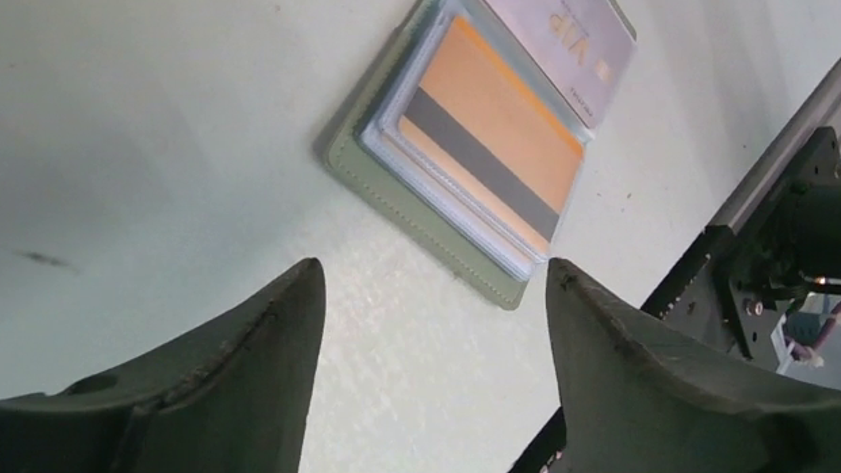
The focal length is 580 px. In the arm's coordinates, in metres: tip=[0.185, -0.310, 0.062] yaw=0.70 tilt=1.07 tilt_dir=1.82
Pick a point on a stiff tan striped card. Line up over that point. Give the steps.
Stiff tan striped card: pixel (478, 125)
Going straight down, the gripper lands at: (330, 260)
Gap right in the picture ~ 0.055 m
Gap up in the picture ~ 0.049 m
Picture right, in the arm's axes = (cos(yaw), sin(yaw)) = (cos(0.70), sin(0.70)) = (0.765, 0.644)
Picture up, in the arm's axes = (-sin(yaw), cos(yaw)) = (-0.644, 0.765)
Move = gap right * picture right + gap up * picture up = 0.055 * (0.765, 0.644) + 0.049 * (-0.644, 0.765) = (0.011, 0.073) m
Goal = tip + move = (0.185, -0.310) + (0.011, 0.073) = (0.196, -0.237) m
Distance to move = sqrt(0.011**2 + 0.073**2) = 0.074 m
Already lined up (within 0.02 m)? 0.074 >= 0.02, so no
